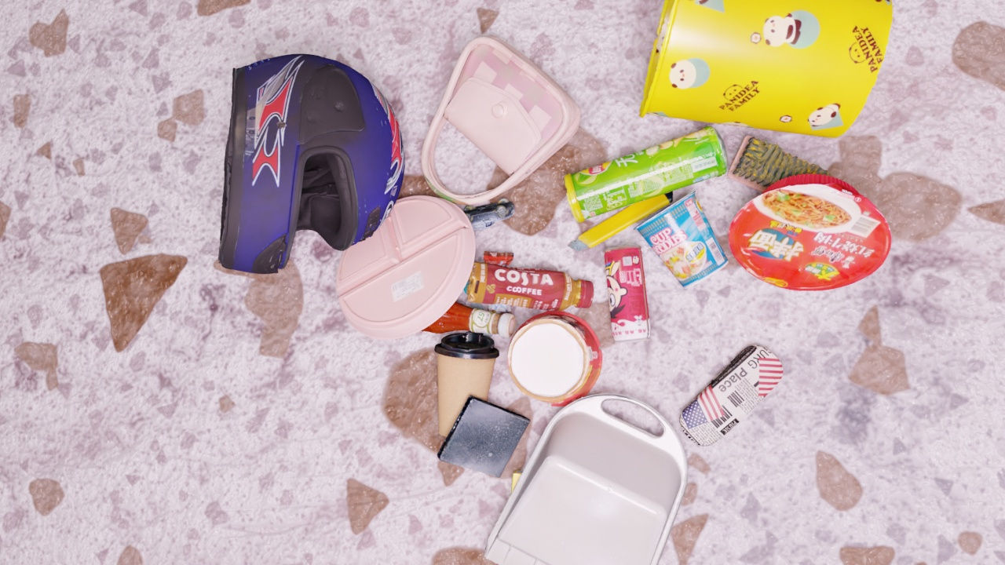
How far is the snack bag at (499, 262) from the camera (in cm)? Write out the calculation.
Endpoints: (495, 251), (492, 310)
Physical span ~ 8.6 cm
Span in the image = sqrt((495 - 492)**2 + (310 - 251)**2) = 59 px
Focal length ~ 720 px
Depth = focal length * physical span / span in the image = 720 * 8.6 / 59 = 104.9 cm
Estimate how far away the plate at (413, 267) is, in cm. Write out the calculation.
Endpoints: (405, 197), (405, 336)
Physical span ~ 19.8 cm
Span in the image = 336 - 197 = 139 px
Depth = focal length * physical span / span in the image = 720 * 19.8 / 139 = 102.6 cm
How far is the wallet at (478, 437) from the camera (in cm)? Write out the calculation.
Endpoints: (499, 406), (466, 468)
Physical span ~ 9.9 cm
Span in the image = sqrt((499 - 466)**2 + (468 - 406)**2) = 70 px
Depth = focal length * physical span / span in the image = 720 * 9.9 / 70 = 101.8 cm
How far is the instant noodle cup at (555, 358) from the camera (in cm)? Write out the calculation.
Endpoints: (507, 357), (602, 357)
Physical span ~ 13.1 cm
Span in the image = 602 - 507 = 95 px
Depth = focal length * physical span / span in the image = 720 * 13.1 / 95 = 99.3 cm
